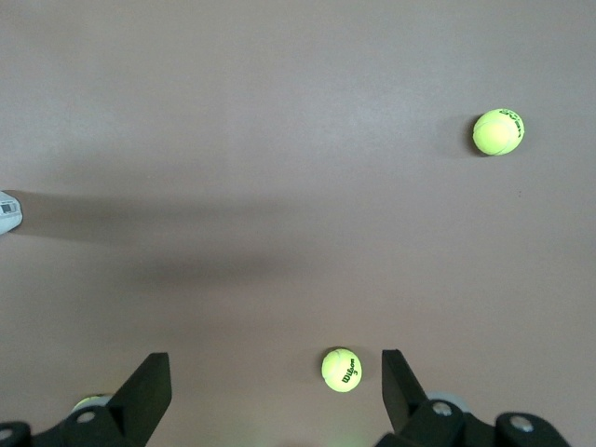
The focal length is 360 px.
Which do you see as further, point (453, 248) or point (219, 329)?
point (219, 329)

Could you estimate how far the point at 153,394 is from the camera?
0.134m

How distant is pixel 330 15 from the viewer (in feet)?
1.758

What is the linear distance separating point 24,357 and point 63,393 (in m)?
0.099

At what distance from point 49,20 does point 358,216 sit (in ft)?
1.854

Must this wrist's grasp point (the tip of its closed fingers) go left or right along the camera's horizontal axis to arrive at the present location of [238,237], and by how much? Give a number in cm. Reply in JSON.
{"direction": "left", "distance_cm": 9.3}

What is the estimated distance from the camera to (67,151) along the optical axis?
1.923 feet

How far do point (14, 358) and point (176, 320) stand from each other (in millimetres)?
321

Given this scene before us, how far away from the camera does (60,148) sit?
585 millimetres

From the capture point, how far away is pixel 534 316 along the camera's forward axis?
2.052 feet

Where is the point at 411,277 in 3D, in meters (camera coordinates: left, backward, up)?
(-0.190, -0.617, -0.091)

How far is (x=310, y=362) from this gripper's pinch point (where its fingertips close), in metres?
0.527

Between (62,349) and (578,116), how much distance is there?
96.5 centimetres

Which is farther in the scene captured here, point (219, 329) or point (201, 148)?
point (219, 329)

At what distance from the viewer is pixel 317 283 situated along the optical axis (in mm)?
623

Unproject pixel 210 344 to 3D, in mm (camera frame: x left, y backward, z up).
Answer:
(162, -651, -216)

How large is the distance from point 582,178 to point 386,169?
1.040ft

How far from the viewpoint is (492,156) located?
57.2cm

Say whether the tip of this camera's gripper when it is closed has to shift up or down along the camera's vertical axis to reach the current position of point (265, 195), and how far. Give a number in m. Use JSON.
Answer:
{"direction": "up", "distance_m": 0.109}

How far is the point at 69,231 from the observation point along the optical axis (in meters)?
0.614

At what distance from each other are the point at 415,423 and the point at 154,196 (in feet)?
1.895

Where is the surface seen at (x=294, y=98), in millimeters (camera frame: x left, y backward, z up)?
(9, -562, 198)

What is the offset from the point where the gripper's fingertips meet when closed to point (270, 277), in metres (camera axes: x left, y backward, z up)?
(0.040, -0.459, -0.032)

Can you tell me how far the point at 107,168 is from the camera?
1.937 ft

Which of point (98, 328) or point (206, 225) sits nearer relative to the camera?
point (206, 225)
